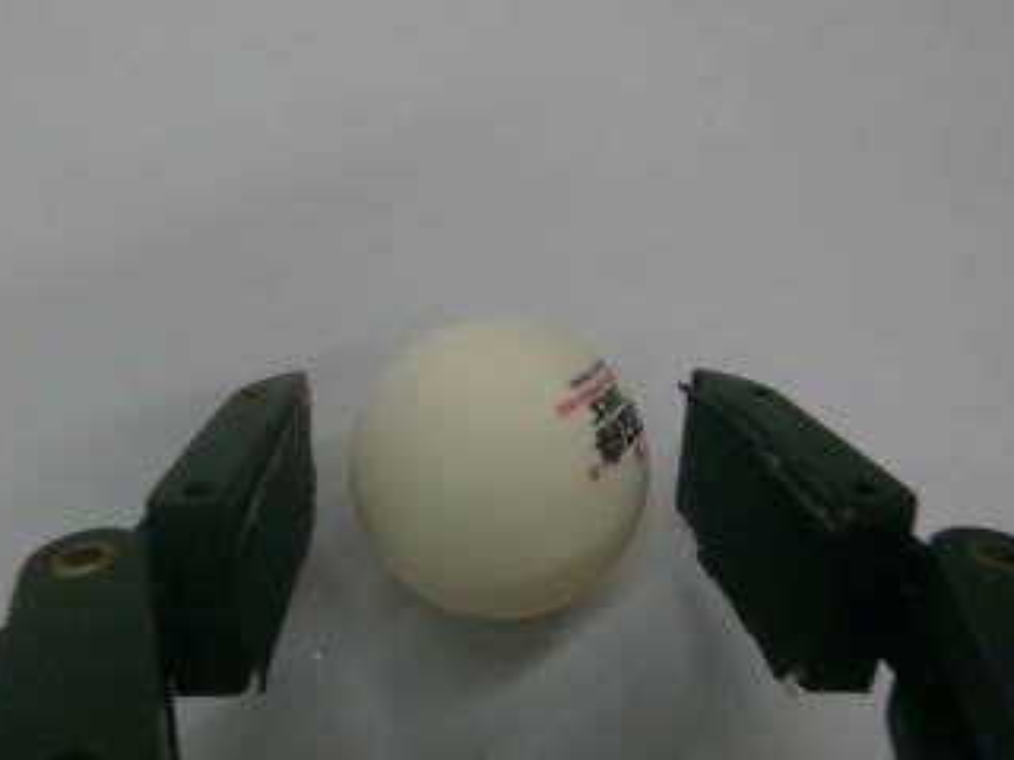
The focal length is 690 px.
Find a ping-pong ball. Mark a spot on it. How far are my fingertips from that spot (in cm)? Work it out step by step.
Where the fingertips would meet: at (489, 426), depth ≈ 11.4 cm
Ping-pong ball: at (499, 438), depth ≈ 7.8 cm
Forward = object depth - fingertip depth = 7.8 - 11.4 = -3.6 cm
Right of the fingertips ≈ -0.2 cm
Down from the fingertips ≈ -0.1 cm
Total distance = √(forward² + right² + down²) = √((-3.6)² + (-0.2)² + (-0.1)²) = 3.6 cm
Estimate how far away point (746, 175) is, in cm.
15.7
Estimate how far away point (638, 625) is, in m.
0.105
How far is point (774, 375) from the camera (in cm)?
13.1
